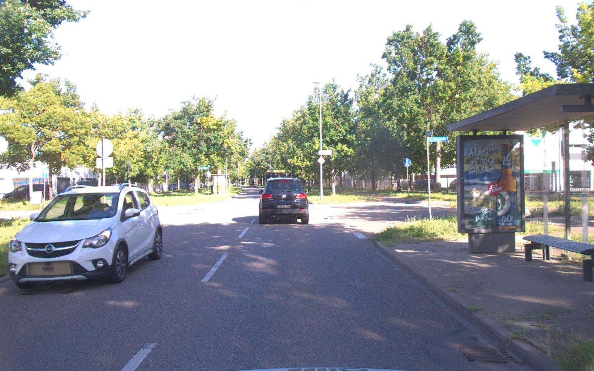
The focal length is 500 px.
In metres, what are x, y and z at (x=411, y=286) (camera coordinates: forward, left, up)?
(7.77, -1.71, -1.53)

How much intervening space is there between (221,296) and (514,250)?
20.2 feet

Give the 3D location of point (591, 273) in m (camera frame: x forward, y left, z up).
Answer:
(7.07, -4.09, -1.23)

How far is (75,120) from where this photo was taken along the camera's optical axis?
36.7 metres

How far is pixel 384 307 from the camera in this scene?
21.2ft

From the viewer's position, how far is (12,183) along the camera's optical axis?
60426 millimetres

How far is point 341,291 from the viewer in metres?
7.33

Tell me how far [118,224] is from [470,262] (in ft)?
20.3

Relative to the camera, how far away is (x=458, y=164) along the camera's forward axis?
10.2m

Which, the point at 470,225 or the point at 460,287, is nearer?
the point at 460,287

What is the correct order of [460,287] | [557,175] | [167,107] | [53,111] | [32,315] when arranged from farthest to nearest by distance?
[167,107] > [53,111] > [557,175] > [460,287] > [32,315]

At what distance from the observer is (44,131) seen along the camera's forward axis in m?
41.9

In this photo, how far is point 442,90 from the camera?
121 feet

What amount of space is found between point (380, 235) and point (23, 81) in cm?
971

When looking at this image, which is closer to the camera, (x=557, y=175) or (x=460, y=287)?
(x=460, y=287)

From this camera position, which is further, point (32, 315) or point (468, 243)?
point (468, 243)

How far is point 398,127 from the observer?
3840 centimetres

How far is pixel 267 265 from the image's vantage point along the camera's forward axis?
9.50 meters

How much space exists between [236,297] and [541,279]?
449cm

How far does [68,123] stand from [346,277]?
34019mm

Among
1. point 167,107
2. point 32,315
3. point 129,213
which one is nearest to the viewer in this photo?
point 32,315

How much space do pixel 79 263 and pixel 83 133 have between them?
3295 cm

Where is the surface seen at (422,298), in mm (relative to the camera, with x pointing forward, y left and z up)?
(6939, -1670, -1537)
